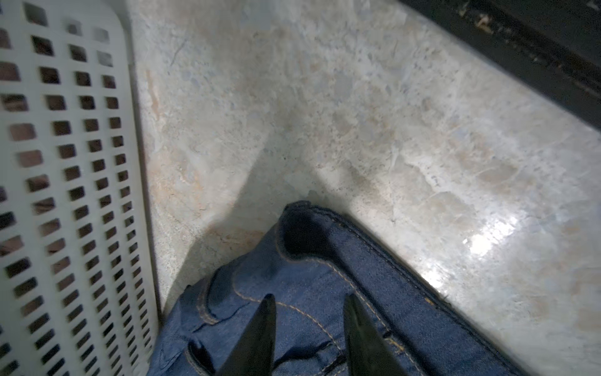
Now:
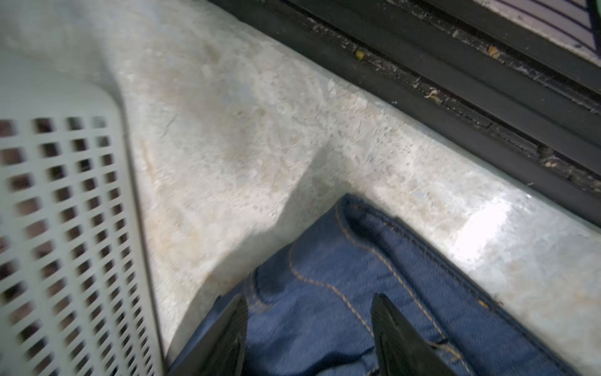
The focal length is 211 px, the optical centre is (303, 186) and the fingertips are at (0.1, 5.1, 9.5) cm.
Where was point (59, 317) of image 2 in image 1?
[54, 258]
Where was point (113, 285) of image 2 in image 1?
[112, 239]
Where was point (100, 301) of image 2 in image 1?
[97, 253]
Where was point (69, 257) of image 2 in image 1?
[66, 197]
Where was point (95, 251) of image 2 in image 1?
[94, 197]
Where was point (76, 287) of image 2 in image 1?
[72, 231]
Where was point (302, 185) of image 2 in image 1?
[320, 123]
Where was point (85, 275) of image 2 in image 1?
[82, 221]
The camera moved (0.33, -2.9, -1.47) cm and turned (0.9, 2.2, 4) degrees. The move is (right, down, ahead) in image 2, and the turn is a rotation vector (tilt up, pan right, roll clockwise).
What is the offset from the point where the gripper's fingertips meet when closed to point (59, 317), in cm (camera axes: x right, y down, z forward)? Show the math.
In image 1: (54, 258)
Lens distortion: small, but non-square pixels can throw off triangulation
Estimated depth ≈ 11.0 cm
Right of the camera ≈ -12.8 cm
Down from the camera ≈ 6.4 cm
From the fingertips = (right, down, depth) - fingertips = (-12.8, 6.4, 11.0) - (0.1, 5.1, 9.5) = (-12.9, 1.3, 1.5) cm
Would closing now pinch that exact spot? no
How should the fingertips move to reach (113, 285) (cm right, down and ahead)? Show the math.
In image 1: (112, 239)
Lens distortion: small, but non-square pixels can throw off triangulation
Estimated depth ≈ 14.0 cm
Right of the camera ≈ -12.7 cm
Down from the camera ≈ 6.2 cm
From the fingertips = (right, down, depth) - fingertips = (-12.7, 6.2, 14.0) - (0.1, 5.1, 9.5) = (-12.8, 1.1, 4.5) cm
Would closing now pinch that exact spot? no
